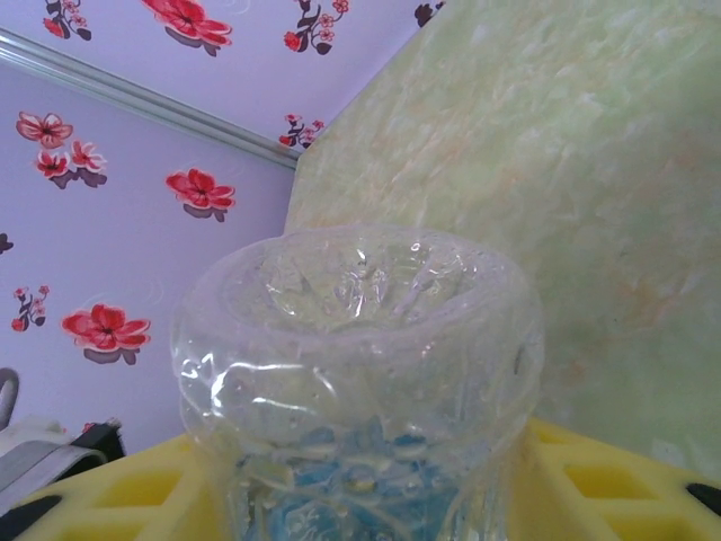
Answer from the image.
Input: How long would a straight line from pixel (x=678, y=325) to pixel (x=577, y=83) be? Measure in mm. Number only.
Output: 168
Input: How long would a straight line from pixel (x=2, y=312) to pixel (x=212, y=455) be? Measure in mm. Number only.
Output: 705
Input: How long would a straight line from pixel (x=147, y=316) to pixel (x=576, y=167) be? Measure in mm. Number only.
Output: 646
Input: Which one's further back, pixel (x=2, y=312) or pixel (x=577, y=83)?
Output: pixel (x=2, y=312)
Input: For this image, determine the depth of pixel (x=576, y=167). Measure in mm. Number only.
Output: 265
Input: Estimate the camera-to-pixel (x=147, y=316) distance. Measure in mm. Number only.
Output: 687
